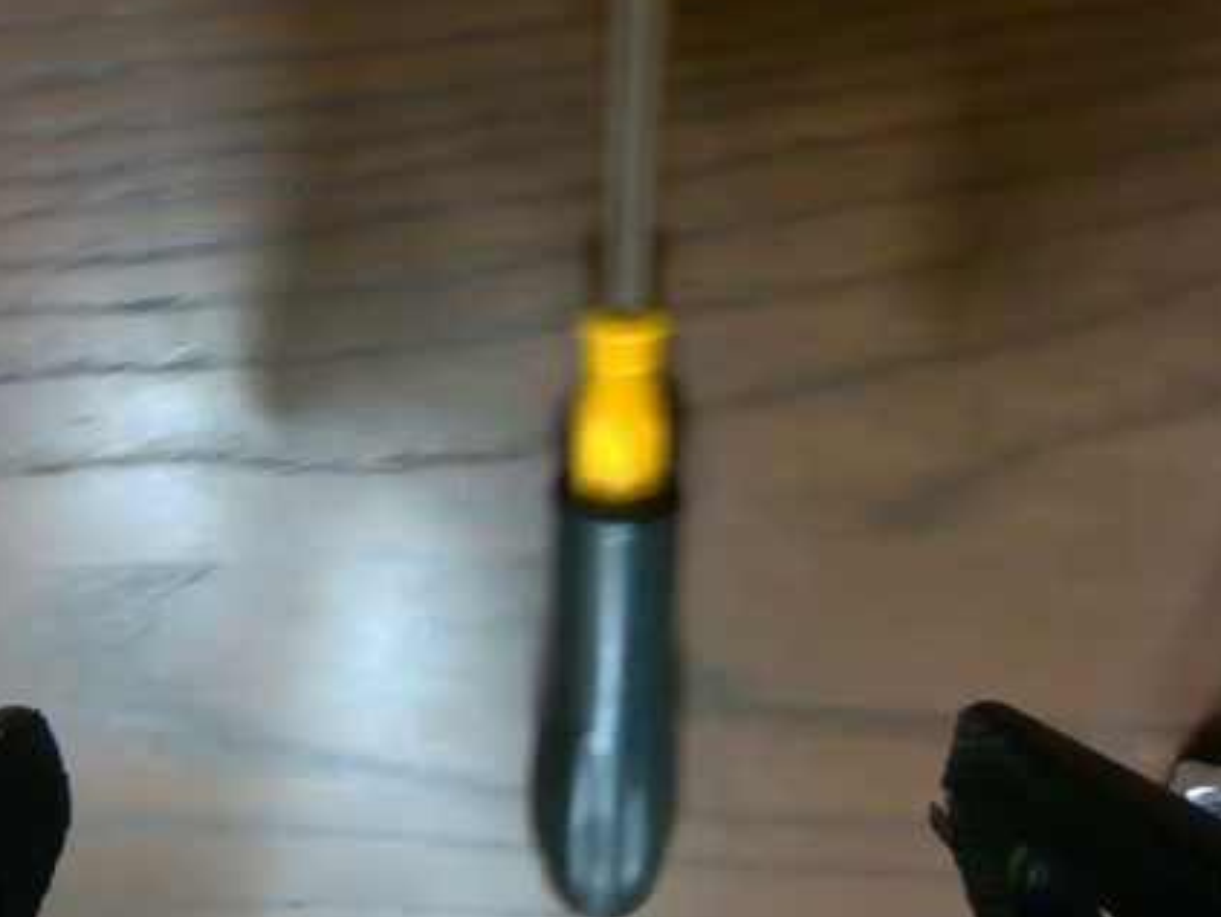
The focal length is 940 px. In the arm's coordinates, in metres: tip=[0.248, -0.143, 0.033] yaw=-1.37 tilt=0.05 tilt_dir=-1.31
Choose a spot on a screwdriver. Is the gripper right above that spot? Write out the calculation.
Screwdriver: at (606, 715)
Going straight down, the gripper lands at: (472, 540)
Offset right in the image ≈ 0.017 m
Offset up in the image ≈ -0.020 m
Image right, in the arm's axes = (cos(yaw), sin(yaw)) = (cos(-1.37), sin(-1.37)) = (0.199, -0.980)
Image up, in the arm's axes = (-sin(yaw), cos(yaw)) = (0.980, 0.199)
Move = offset right * image right + offset up * image up = 0.017 * (0.199, -0.980) + (-0.020) * (0.980, 0.199) = (-0.016, -0.021) m
New position = tip + move = (0.248, -0.143) + (-0.016, -0.021) = (0.232, -0.164) m
Length of the move = sqrt((-0.016)^2 + (-0.021)^2) = 0.026 m
Lined up (within 0.02 m)? 0.026 >= 0.02, so no
